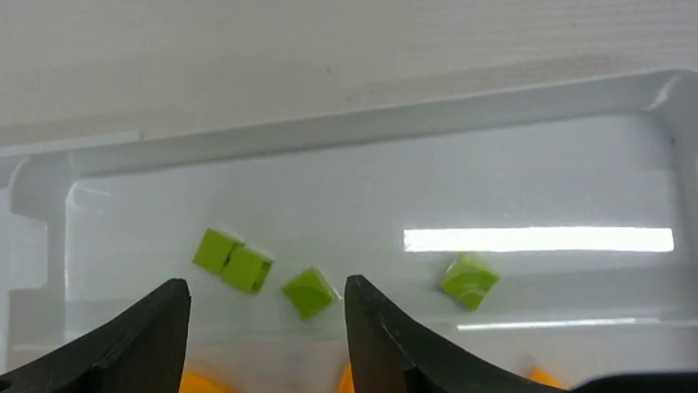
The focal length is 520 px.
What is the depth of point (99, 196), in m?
0.243
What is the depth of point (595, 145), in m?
0.194
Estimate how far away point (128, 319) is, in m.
0.109
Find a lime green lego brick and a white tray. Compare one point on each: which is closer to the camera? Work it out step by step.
Lime green lego brick: pixel (217, 247), depth ~ 21.0 cm
White tray: pixel (8, 251), depth ~ 25.4 cm
Comparison: 21.0 < 25.4
Closer to the camera: lime green lego brick
